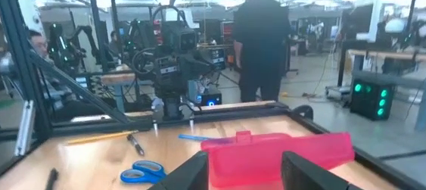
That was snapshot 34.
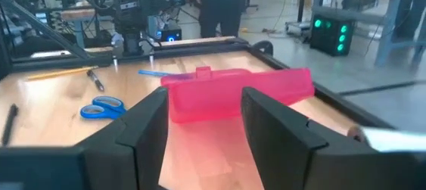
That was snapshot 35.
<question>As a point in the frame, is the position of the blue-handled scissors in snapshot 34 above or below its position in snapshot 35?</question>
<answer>below</answer>
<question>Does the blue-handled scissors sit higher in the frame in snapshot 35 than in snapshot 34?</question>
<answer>yes</answer>
